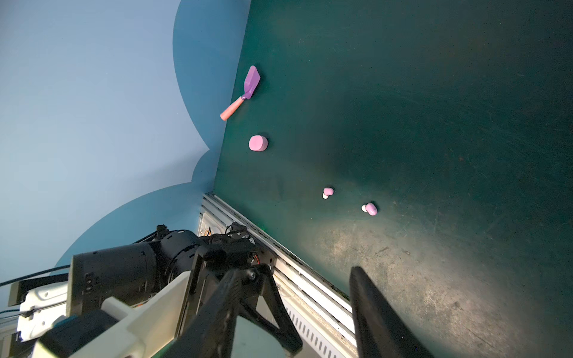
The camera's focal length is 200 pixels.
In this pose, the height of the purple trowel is 3.1 centimetres.
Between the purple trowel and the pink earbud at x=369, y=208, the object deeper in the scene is the purple trowel.
